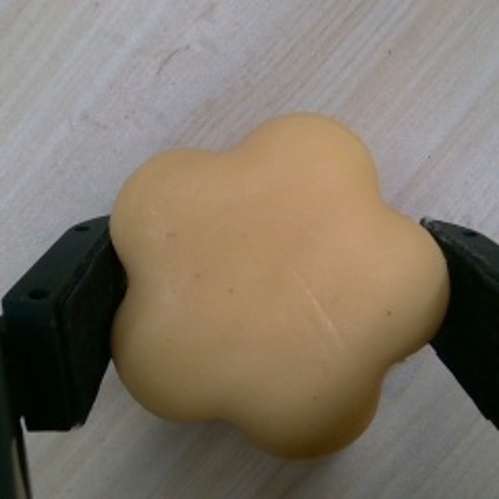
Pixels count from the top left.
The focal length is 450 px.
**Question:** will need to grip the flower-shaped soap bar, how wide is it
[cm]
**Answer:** 5.7 cm.

